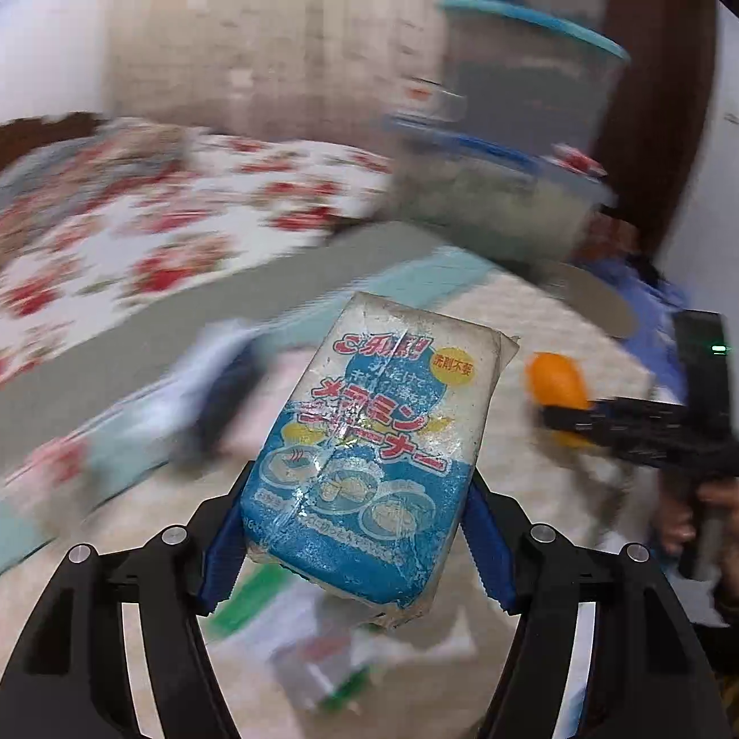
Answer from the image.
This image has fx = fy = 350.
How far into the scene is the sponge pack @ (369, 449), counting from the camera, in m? 0.097 m
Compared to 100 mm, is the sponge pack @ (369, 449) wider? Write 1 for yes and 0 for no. 0
